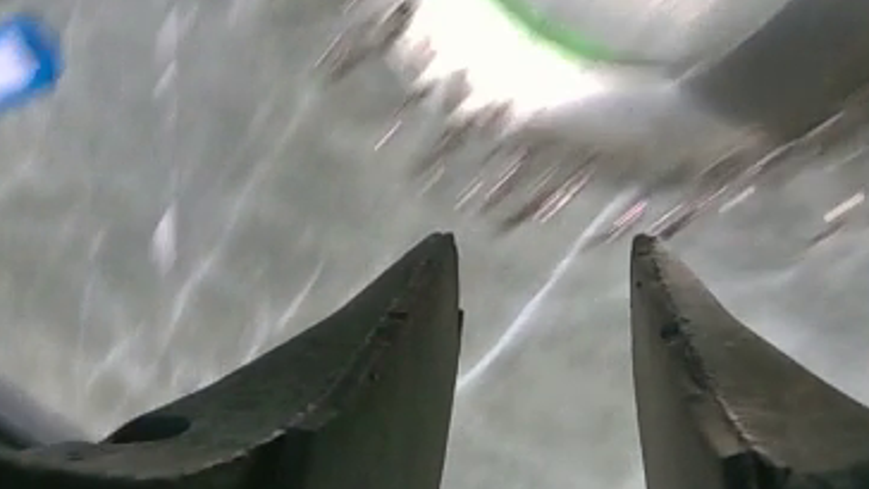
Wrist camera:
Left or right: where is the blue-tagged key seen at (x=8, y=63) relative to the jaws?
left
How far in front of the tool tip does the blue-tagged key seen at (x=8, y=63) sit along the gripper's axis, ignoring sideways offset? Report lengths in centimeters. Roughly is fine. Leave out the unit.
12
